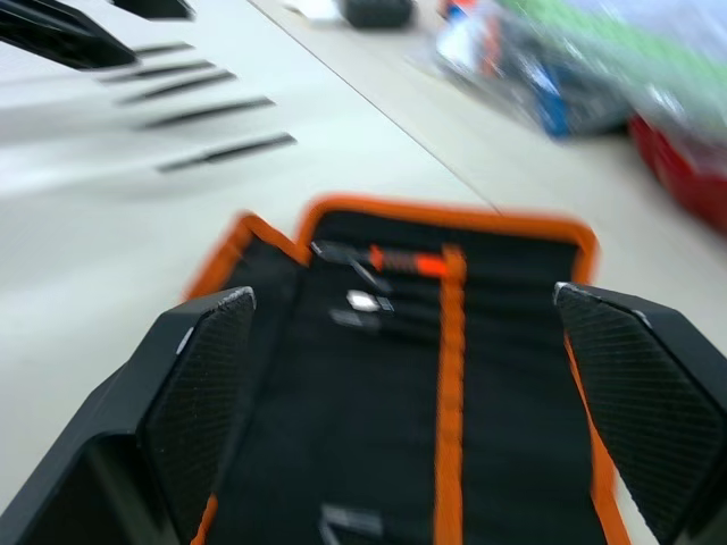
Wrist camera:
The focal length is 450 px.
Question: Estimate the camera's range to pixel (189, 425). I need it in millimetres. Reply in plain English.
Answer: From the lens, pixel (189, 425) is about 67 mm away.

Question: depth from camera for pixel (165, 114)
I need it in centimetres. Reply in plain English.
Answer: Pixel (165, 114) is at a depth of 38.4 cm.

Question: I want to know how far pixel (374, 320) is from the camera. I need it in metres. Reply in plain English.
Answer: Relative to the camera, pixel (374, 320) sits at a depth of 0.235 m.

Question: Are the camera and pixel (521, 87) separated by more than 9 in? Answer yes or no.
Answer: Yes

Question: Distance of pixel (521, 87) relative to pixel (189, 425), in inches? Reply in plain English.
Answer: The vector from pixel (189, 425) to pixel (521, 87) has a length of 17.6 in.

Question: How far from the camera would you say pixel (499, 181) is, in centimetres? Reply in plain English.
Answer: The estimated depth of pixel (499, 181) from the camera is 35.0 cm.

